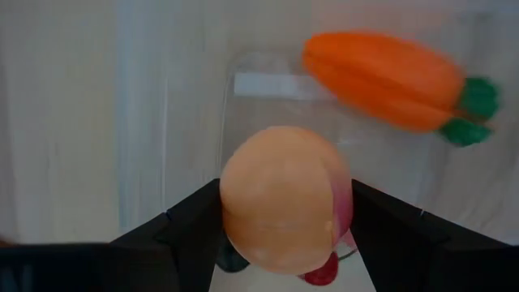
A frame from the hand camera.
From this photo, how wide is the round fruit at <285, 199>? It's about 1.8 inches across.
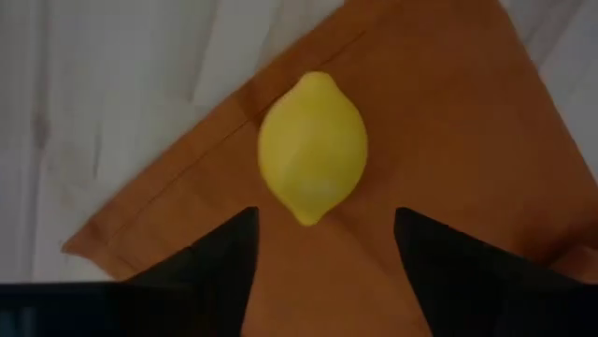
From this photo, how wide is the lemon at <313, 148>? It's about 1.8 inches across.
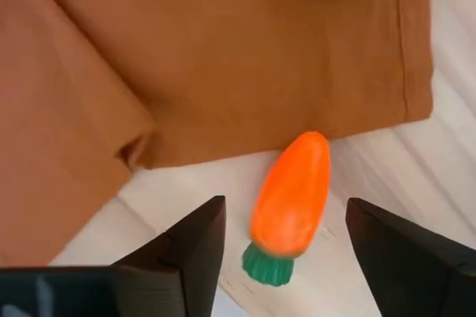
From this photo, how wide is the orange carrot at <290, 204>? It's about 1.4 inches across.
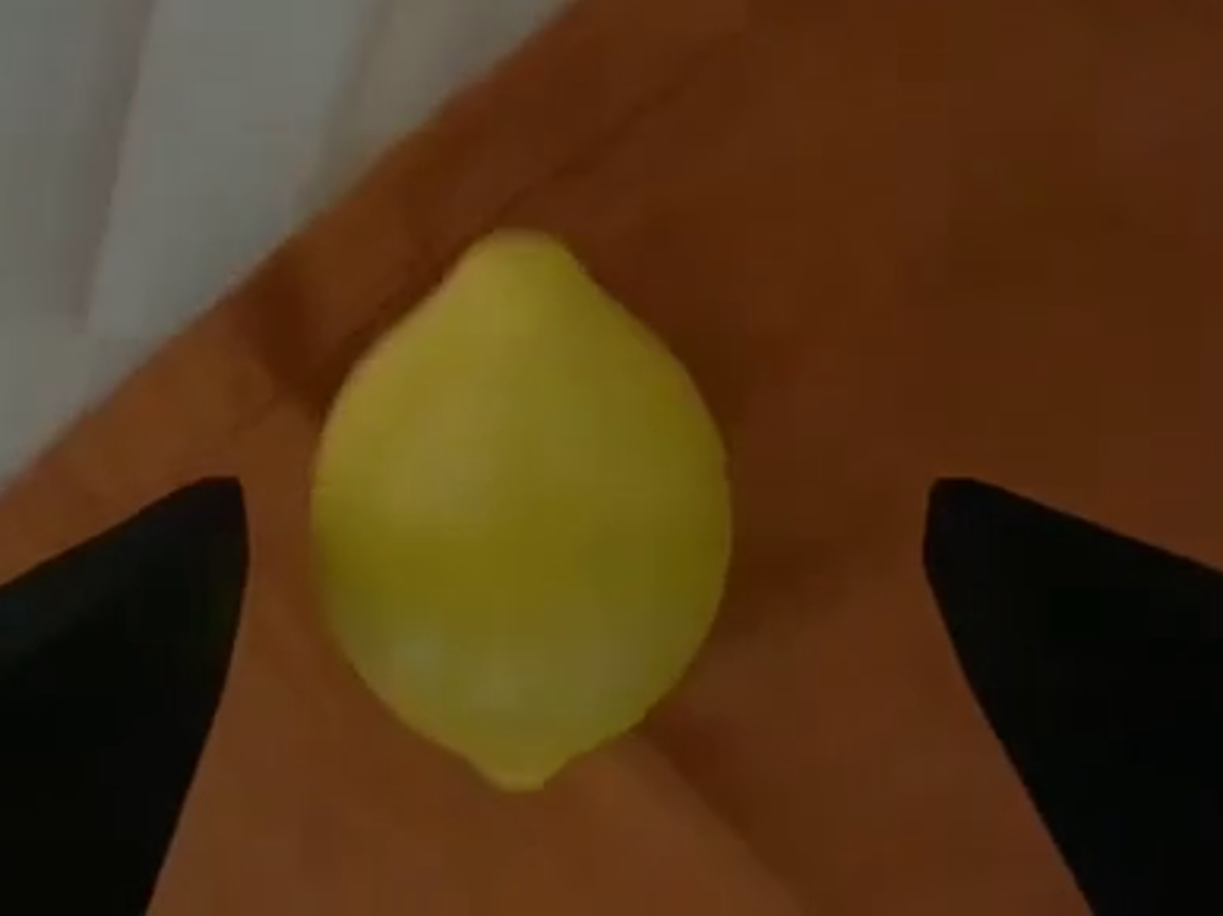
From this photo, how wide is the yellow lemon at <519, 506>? It's about 1.7 inches across.
